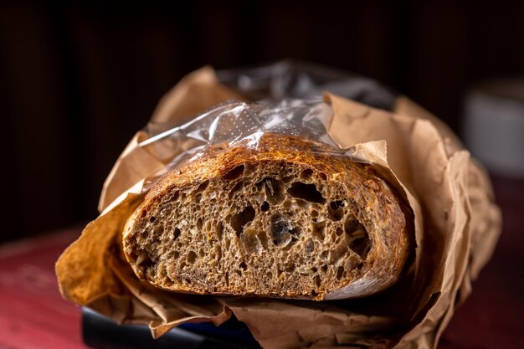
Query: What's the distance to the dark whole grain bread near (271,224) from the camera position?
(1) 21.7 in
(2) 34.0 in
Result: (1) 21.7 in
